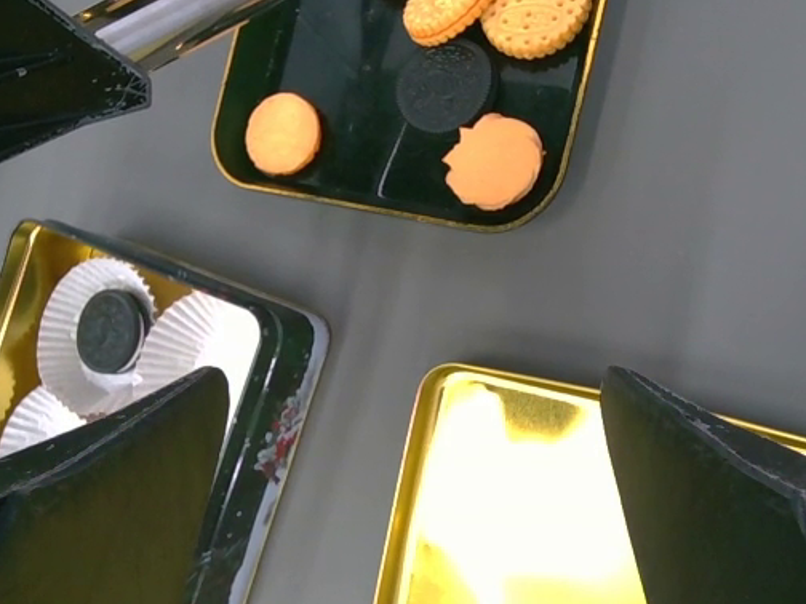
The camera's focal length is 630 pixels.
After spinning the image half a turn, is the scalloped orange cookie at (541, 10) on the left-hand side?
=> yes
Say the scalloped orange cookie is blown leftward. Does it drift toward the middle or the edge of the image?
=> the middle
